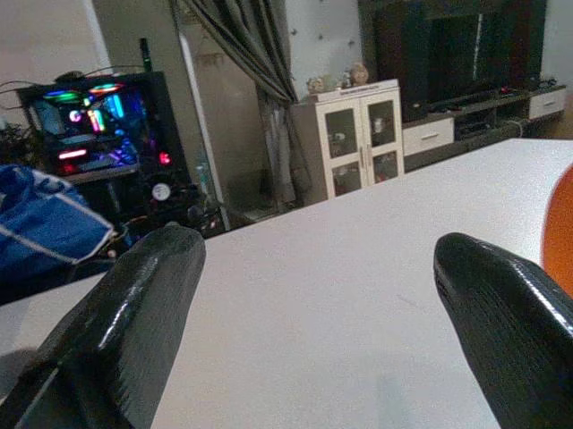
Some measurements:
In camera coordinates, the surface at <23, 177> has a depth of 28 inches.
How much farther the surface at <81, 240> is than the surface at <372, 414> from the camera: 18 inches.
The Euclidean distance from the surface at <470, 319> to the surface at <81, 240> measures 32 inches.
The camera sees the surface at <170, 310> at a depth of 3 inches.
The z-distance from the camera to the surface at <507, 414> is 3 inches.
